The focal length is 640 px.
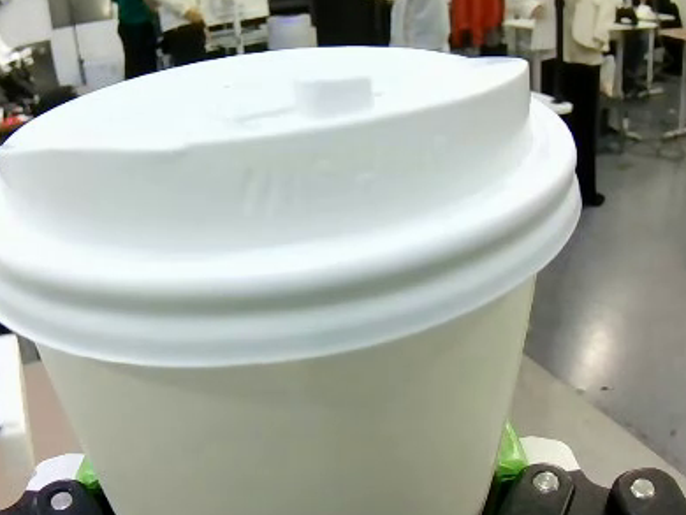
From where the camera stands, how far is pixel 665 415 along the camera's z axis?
1988 mm

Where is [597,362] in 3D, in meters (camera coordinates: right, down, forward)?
(0.965, 0.399, 2.283)

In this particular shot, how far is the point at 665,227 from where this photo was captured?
320.7cm

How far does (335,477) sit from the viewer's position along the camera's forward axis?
8.0 centimetres

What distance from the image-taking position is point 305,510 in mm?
83

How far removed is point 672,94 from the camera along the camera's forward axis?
5583 mm

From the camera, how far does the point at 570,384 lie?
219.3 cm

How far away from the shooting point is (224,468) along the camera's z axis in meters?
0.077

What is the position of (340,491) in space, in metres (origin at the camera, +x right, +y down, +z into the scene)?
(0.000, 0.031, 0.081)

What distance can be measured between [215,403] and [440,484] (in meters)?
0.039

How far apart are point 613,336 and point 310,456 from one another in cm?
258.9

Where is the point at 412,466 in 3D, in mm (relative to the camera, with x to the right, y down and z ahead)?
(10, 28, 84)

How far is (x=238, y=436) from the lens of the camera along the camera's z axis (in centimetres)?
7.4

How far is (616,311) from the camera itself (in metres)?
2.567
